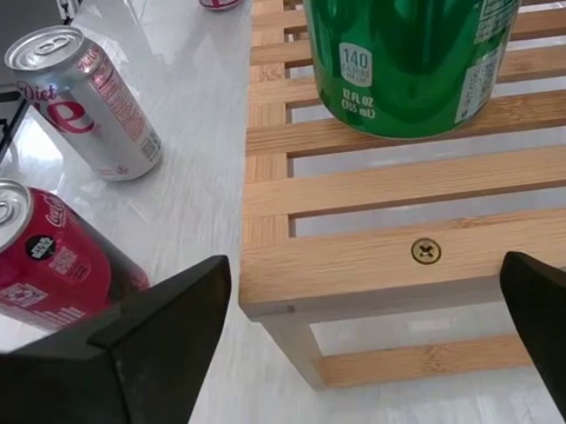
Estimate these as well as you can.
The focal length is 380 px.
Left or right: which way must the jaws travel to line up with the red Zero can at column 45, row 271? Left, as far as I can tell.
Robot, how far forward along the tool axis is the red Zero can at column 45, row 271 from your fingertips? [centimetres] 7.8 centimetres more.
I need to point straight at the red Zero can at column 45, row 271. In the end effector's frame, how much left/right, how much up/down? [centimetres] It's 16.3 centimetres to the left and 4.2 centimetres down.
